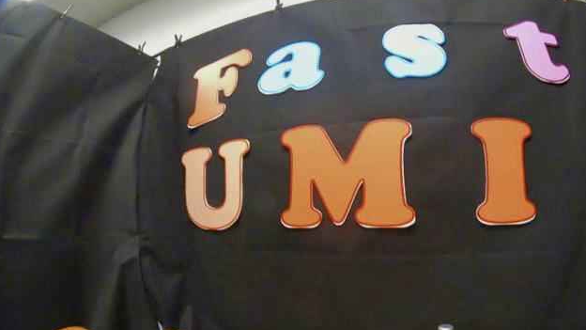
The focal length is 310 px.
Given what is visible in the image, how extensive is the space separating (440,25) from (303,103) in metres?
0.56

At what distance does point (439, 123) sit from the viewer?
2.495 feet

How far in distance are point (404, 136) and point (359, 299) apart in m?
0.51

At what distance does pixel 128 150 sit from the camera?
121.7 centimetres

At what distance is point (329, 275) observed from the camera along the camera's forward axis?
0.77m

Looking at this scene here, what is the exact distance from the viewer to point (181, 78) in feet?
4.30

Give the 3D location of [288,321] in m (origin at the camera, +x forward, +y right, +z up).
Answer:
(0.787, -0.032, -0.509)

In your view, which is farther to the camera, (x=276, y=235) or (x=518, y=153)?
(x=276, y=235)

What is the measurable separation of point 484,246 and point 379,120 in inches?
18.73

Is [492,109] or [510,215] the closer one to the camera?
[510,215]

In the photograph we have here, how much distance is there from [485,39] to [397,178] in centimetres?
62.8

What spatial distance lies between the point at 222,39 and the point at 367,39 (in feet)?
2.24

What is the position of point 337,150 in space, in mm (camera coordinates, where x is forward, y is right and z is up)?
(852, 122, 46)

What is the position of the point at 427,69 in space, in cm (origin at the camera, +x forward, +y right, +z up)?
(82.8, 38.1, 34.8)

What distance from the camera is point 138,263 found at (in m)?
1.07

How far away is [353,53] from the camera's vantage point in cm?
95.1

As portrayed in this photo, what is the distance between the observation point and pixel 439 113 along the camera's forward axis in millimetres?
771

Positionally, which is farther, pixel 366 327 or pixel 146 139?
pixel 146 139

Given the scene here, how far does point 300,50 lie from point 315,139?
0.43 metres

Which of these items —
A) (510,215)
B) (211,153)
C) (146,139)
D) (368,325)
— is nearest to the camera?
(510,215)

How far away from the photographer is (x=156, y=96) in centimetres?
135.9

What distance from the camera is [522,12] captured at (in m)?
0.76

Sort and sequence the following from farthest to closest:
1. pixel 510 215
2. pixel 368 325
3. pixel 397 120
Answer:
pixel 397 120 > pixel 368 325 > pixel 510 215
